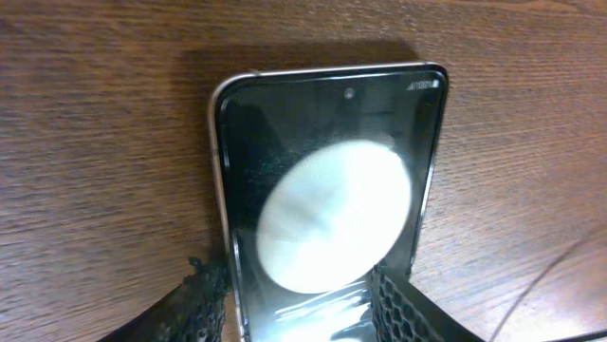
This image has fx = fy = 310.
To line the gripper up with the phone at 285,114, it should move 3 millimeters to the left and 52 millimeters up.
